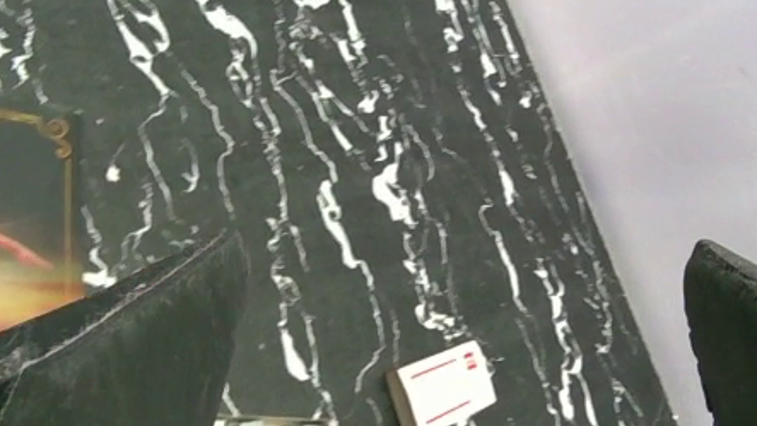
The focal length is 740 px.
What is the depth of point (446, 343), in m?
0.450
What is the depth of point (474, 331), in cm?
47.2
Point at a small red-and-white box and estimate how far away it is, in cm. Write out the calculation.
Location: (440, 389)
Edge pixels: (430, 358), (456, 425)
Apparent size = sqrt((456 - 430)**2 + (425 - 358)**2) = 72 px
Physical size ~ 4.0 cm
Distance = focal length * physical size / apparent size = 740 * 4.0 / 72 = 41.1 cm
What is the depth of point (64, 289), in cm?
28.8
